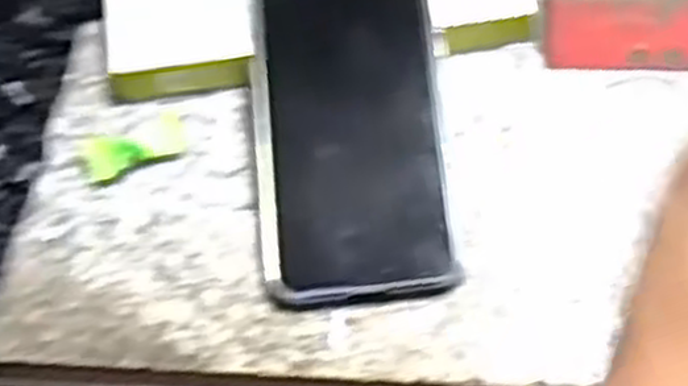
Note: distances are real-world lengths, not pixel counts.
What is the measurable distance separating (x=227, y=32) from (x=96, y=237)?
0.10 metres

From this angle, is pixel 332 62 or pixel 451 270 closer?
pixel 451 270

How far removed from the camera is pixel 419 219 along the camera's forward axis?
1.250ft

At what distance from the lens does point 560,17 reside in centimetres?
43.3

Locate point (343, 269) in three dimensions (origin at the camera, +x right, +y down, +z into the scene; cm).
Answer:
(0.0, 2.9, 37.7)

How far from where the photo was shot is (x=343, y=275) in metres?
0.38

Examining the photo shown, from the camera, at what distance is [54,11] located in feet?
1.56

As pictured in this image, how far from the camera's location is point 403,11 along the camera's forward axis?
16.44 inches

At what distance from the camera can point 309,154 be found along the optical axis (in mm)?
396

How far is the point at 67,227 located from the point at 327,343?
0.12m

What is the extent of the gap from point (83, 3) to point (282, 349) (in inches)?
7.85

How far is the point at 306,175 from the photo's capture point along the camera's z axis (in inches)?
15.47

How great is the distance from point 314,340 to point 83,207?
0.373ft

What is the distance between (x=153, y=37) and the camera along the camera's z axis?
43.7 centimetres

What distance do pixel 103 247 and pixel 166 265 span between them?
2.7cm

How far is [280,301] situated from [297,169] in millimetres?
53

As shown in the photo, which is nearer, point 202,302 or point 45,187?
point 202,302

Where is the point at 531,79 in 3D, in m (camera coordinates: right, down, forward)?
(0.082, -0.050, 0.427)

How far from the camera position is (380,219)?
1.255ft

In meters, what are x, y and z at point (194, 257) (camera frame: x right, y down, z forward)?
(-0.058, 0.026, 0.401)

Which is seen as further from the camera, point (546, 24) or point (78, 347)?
point (546, 24)
